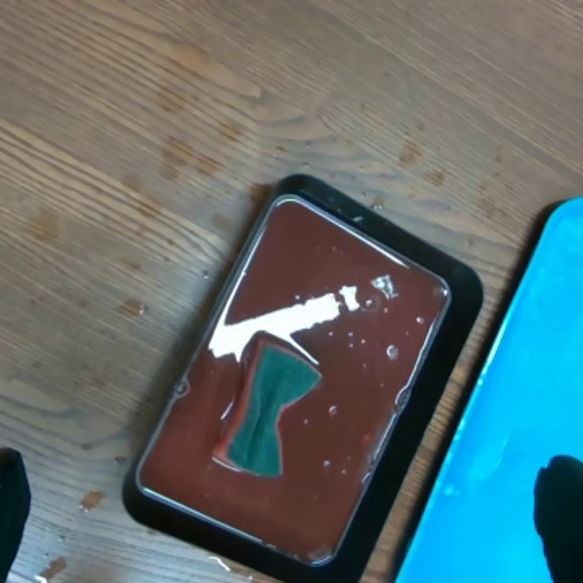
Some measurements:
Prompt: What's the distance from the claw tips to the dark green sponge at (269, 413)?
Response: 12.6 inches

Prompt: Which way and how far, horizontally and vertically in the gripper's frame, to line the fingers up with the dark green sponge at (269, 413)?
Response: left 0.4 inches / down 7.6 inches

